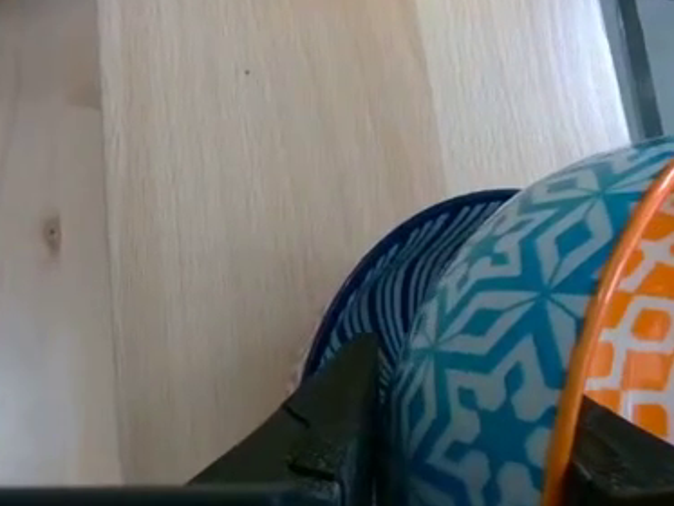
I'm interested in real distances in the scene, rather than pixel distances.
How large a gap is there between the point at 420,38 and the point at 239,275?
0.353 ft

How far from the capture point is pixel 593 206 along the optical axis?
7.5 centimetres

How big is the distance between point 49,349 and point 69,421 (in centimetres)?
3.5

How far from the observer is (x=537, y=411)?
65mm

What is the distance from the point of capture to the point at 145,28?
0.18 m

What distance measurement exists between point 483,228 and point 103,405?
0.25m

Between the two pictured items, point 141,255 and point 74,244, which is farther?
point 74,244

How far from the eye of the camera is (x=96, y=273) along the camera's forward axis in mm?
300

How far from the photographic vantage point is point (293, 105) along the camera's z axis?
7.45 inches

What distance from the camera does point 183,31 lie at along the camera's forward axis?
0.607 feet

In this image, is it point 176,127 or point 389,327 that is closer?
point 389,327

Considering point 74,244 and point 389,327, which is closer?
point 389,327

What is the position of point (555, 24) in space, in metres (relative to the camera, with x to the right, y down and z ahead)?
(0.087, -0.091, 0.230)

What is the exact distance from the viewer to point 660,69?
5.250ft

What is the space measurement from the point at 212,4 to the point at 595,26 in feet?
0.50

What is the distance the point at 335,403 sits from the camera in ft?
0.25

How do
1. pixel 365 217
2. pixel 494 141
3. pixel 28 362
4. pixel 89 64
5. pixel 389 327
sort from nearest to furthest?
pixel 389 327 < pixel 365 217 < pixel 494 141 < pixel 28 362 < pixel 89 64

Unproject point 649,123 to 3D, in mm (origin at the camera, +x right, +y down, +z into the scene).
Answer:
(847, -350, 1542)

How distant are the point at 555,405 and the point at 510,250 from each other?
0.94 inches

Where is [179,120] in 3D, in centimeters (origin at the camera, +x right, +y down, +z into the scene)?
(-4.6, -3.9, 17.8)

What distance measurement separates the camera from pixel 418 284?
0.380 feet

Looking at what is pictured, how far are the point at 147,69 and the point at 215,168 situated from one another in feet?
0.12

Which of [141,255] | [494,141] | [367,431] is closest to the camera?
[367,431]
